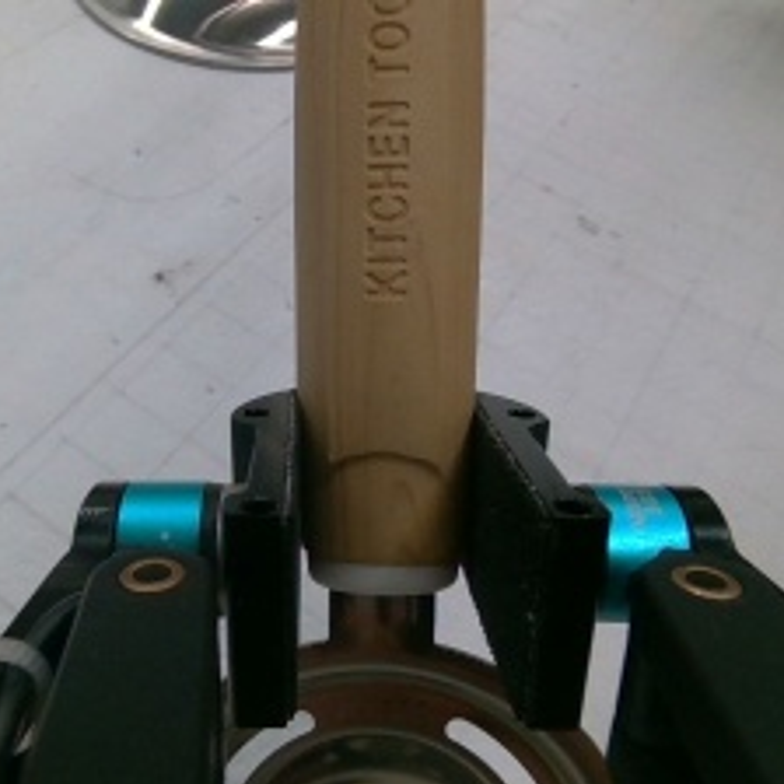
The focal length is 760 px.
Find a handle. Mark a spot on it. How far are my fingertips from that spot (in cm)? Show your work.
Where the fingertips would meet: pixel (373, 470), depth ≈ 11.4 cm
Handle: pixel (386, 50), depth ≈ 8.4 cm
Forward = object depth - fingertip depth = 8.4 - 11.4 = -3.0 cm
Right of the fingertips ≈ -0.1 cm
Down from the fingertips ≈ -4.9 cm
Distance = √(forward² + right² + down²) = √((-3.0)² + (-0.1)² + (-4.9)²) = 5.7 cm
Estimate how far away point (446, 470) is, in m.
0.09
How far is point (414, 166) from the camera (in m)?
0.08
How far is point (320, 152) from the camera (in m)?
0.09
